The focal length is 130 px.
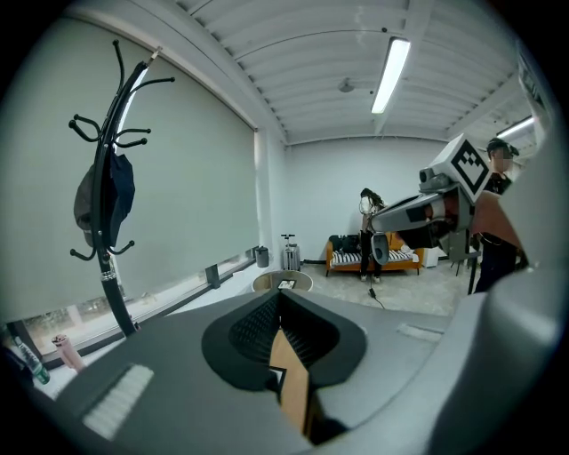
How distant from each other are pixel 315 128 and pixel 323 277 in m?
3.012

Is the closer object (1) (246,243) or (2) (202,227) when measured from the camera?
(2) (202,227)

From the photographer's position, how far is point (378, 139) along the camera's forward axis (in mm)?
2268

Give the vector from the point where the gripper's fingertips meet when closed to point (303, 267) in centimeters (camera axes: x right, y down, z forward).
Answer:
(43.5, 84.6, 264.7)

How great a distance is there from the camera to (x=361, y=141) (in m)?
2.395

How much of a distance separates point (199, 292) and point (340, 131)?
355.8 cm

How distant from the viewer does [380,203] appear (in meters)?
1.734

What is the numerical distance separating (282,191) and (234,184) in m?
1.199

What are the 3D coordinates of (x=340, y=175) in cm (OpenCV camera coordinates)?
(121.5, -107.0, 261.8)

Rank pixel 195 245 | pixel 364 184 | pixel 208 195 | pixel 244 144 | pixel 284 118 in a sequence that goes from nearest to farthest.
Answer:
pixel 195 245 < pixel 208 195 < pixel 244 144 < pixel 284 118 < pixel 364 184

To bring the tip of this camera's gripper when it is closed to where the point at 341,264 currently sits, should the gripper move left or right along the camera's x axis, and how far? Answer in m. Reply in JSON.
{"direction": "right", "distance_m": 0.968}

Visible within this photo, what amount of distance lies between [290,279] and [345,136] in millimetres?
2922

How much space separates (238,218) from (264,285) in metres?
0.863

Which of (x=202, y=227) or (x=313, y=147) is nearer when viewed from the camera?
(x=202, y=227)

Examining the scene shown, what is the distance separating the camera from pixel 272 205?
82.79 inches

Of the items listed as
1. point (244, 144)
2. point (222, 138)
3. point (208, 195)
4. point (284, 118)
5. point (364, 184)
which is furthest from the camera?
point (364, 184)

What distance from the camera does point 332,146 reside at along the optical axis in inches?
102.39

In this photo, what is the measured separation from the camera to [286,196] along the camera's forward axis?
9.188 feet

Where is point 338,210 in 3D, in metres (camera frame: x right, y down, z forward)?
(1.171, -0.331, 2.695)

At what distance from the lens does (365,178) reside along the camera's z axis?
2460 millimetres

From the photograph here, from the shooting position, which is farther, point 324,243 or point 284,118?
point 324,243

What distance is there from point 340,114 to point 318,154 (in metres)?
0.950

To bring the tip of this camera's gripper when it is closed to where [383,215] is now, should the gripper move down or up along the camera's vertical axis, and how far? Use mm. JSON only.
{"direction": "up", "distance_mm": 68}

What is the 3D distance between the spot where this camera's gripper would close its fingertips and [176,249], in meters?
1.120

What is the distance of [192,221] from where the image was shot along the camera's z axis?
101.3 cm

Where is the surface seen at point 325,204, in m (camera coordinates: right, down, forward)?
(0.917, -0.449, 2.760)

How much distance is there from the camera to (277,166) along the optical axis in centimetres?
236.9
